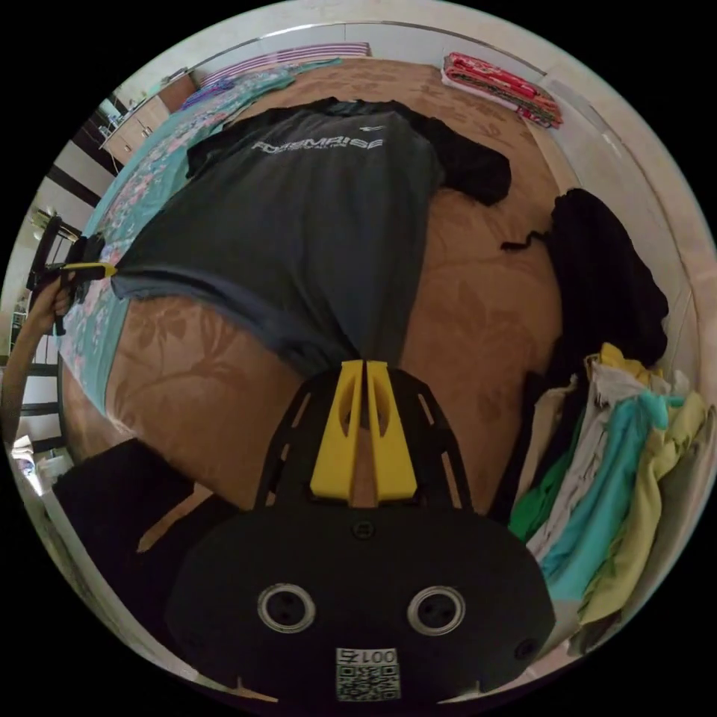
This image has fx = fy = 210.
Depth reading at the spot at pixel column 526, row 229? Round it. around 28 centimeters
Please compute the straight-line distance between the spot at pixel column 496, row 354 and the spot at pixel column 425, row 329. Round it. around 12 centimeters
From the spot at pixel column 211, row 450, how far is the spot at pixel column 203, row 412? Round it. around 6 centimeters
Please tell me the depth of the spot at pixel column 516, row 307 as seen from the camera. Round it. around 27 centimeters
